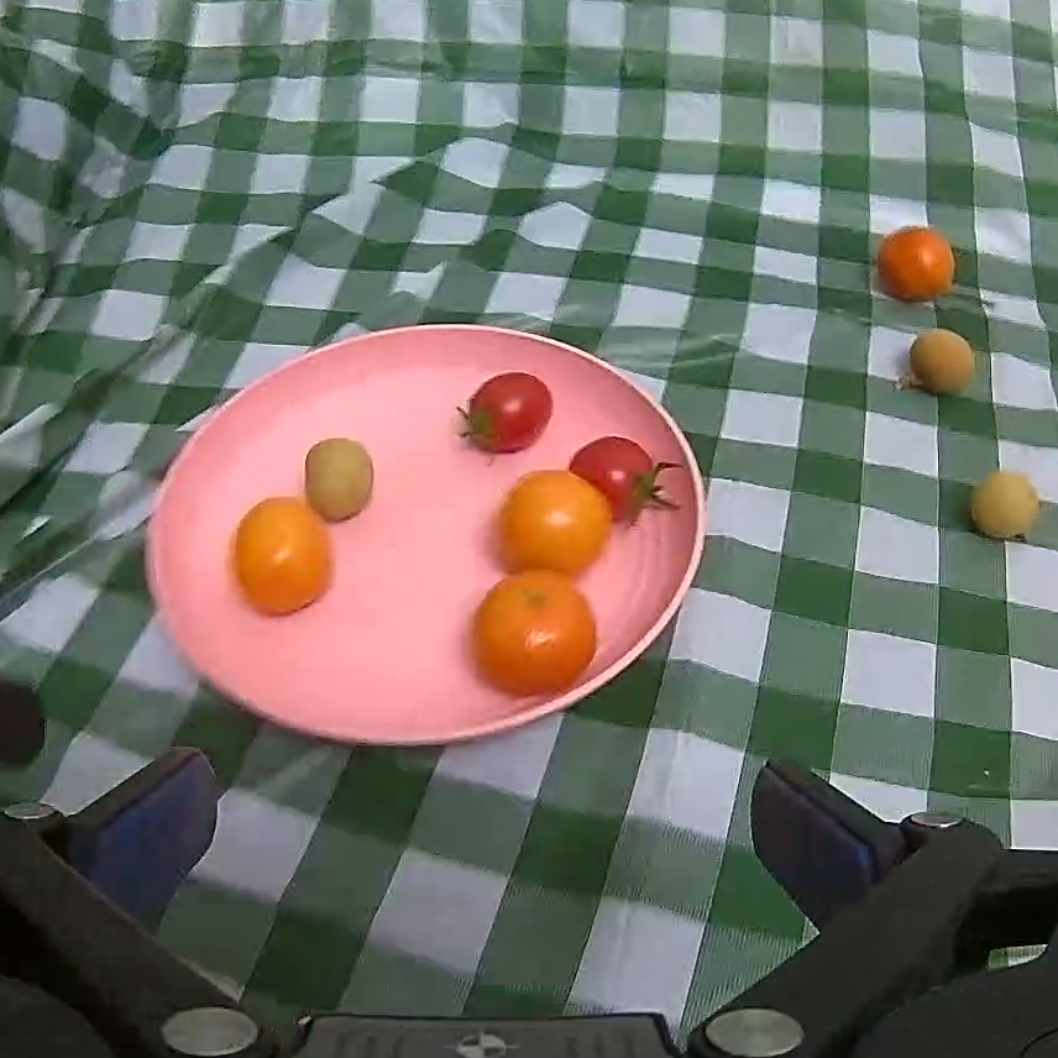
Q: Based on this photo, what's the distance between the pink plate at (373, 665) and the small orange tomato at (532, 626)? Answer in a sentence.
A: They're about 0.060m apart.
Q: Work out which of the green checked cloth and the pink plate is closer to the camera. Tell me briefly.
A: The pink plate.
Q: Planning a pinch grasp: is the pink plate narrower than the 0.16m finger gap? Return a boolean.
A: False
